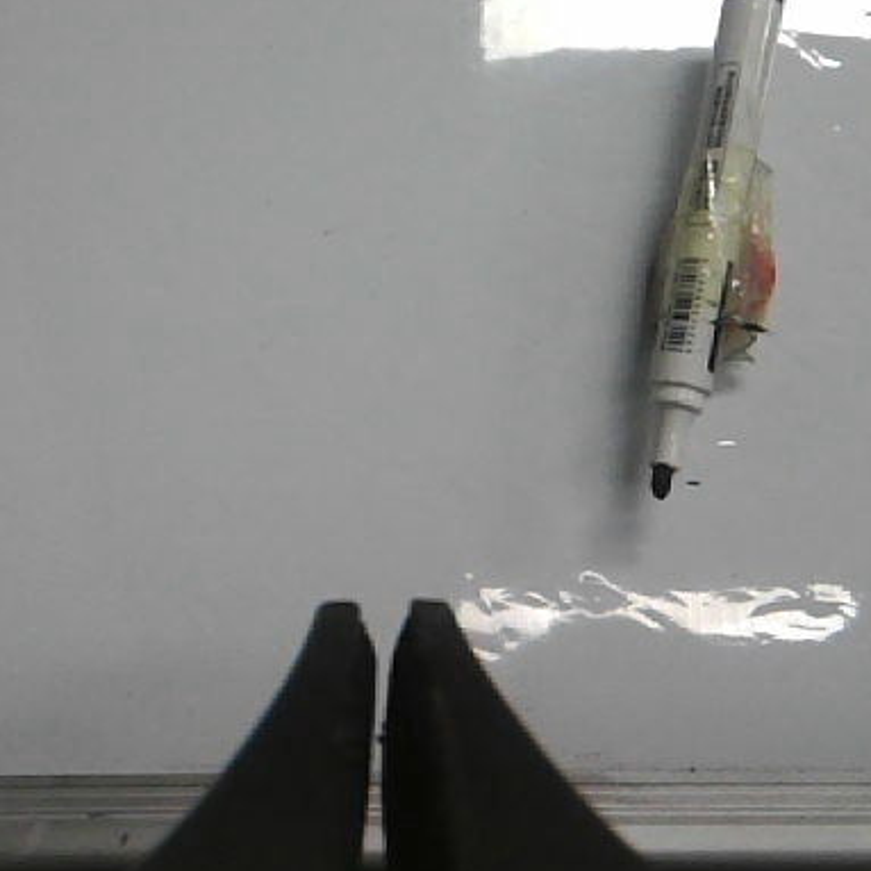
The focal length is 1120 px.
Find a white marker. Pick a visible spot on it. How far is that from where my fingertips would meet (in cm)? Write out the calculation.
Where the fingertips would meet: pixel (379, 682), depth ≈ 11.6 cm
White marker: pixel (708, 301), depth ≈ 26.1 cm
Forward = object depth − fingertip depth = 26.1 − 11.6 = 14.5 cm
Right of the fingertips ≈ 7.6 cm
Down from the fingertips ≈ -4.8 cm
Total distance = √(forward² + right² + down²) = √(14.5² + 7.6² + (-4.8)²) = 17.1 cm
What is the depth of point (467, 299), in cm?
28.5
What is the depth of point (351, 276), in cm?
28.5
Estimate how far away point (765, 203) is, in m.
0.282
